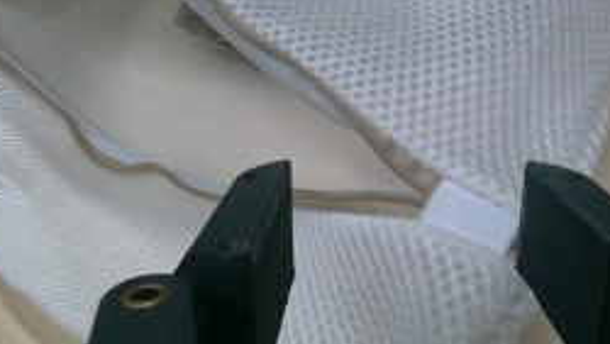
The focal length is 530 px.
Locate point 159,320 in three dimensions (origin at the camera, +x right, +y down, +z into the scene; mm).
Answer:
(-16, 17, 63)

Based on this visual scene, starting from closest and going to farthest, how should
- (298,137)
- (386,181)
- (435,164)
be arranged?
(435,164)
(386,181)
(298,137)

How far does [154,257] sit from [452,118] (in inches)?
5.61

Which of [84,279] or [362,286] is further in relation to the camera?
[84,279]

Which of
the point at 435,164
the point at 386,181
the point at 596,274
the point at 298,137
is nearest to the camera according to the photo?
the point at 596,274

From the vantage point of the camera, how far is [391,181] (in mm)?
220

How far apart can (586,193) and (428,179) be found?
0.060 m

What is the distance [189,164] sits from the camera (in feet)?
0.849

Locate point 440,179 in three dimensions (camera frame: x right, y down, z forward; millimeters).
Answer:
(35, 2, 133)

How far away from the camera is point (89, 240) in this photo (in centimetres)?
24.3

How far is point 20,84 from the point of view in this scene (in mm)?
283

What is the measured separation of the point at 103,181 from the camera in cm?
26.4

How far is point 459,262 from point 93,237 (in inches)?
7.15

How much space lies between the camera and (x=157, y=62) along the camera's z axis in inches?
12.07

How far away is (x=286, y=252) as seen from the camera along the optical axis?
0.089 m

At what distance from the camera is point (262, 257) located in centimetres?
7.3

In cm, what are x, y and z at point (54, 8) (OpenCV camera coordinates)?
(-14.0, -9.3, 31.6)

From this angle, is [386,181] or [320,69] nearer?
[320,69]

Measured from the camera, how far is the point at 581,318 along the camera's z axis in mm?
70

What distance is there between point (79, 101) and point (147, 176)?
2.85 inches

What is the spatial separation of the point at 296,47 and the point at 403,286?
74 millimetres

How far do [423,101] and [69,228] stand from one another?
180 mm
